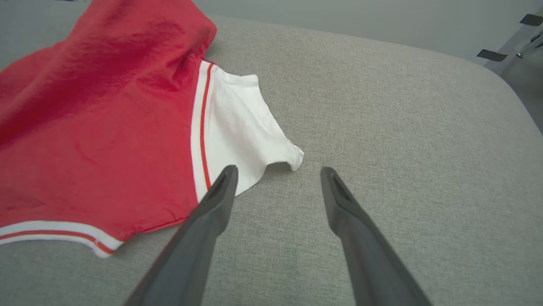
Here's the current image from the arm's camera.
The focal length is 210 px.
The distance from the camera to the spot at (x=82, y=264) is 15 centimetres.
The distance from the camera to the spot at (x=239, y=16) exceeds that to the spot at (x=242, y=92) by 32 centimetres.
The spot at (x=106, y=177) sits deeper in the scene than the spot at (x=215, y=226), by 10 centimetres.
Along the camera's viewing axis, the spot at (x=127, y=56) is 20 centimetres out.
